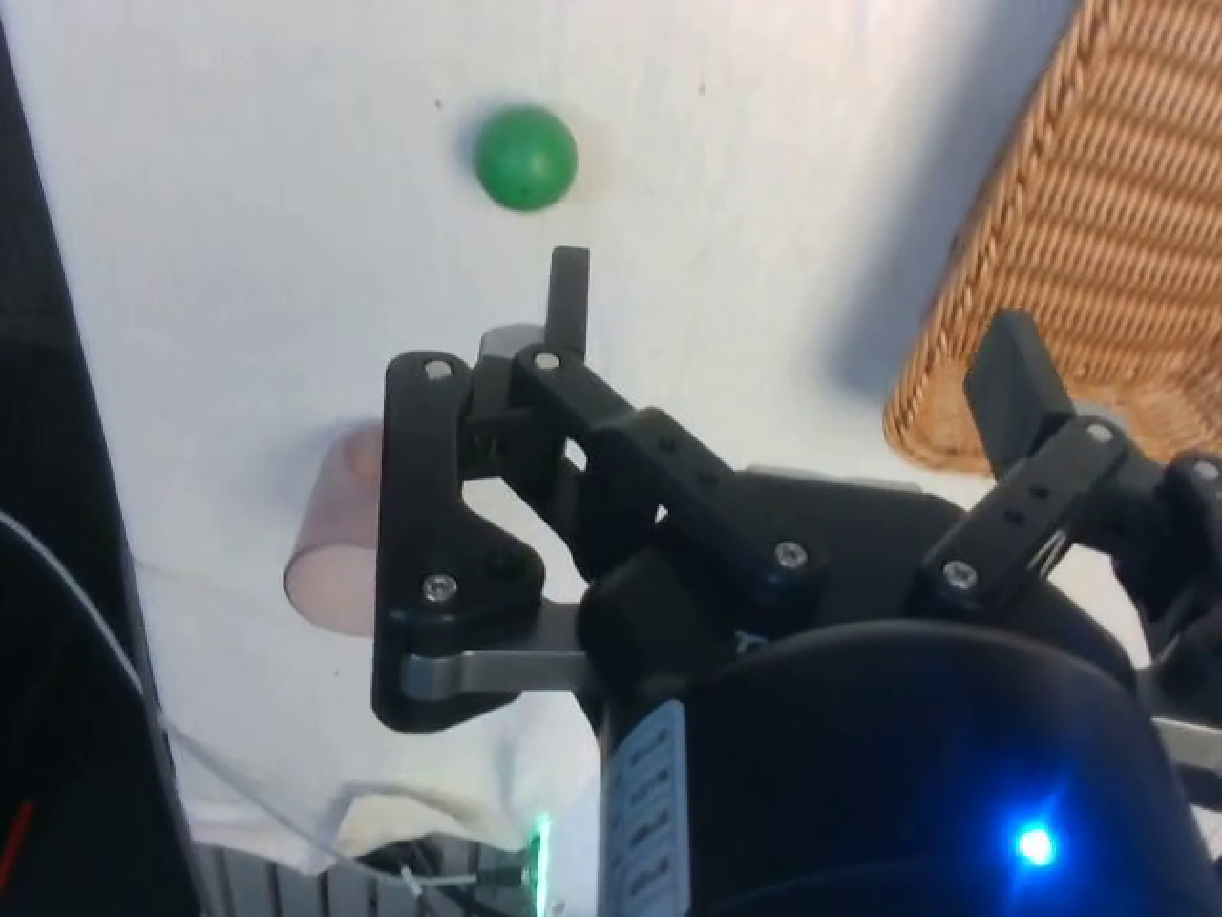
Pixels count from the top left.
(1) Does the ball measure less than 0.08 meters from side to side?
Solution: yes
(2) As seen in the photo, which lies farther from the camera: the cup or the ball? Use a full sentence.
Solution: Of the cup and the ball, the one with the larger depth is the cup.
